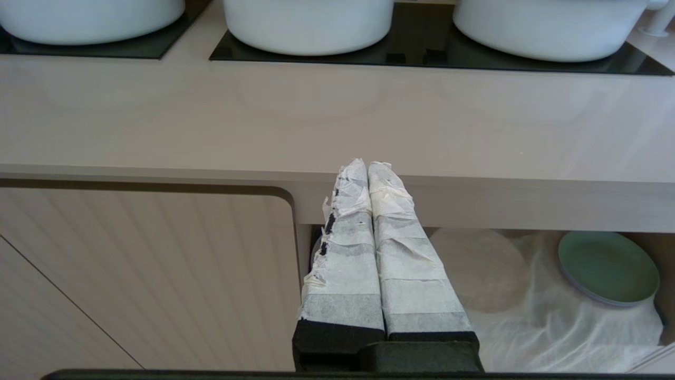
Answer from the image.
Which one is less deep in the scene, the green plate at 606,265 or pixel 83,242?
pixel 83,242

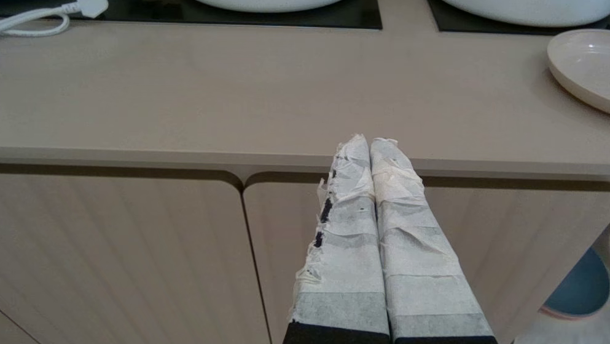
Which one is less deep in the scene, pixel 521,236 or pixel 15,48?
pixel 521,236

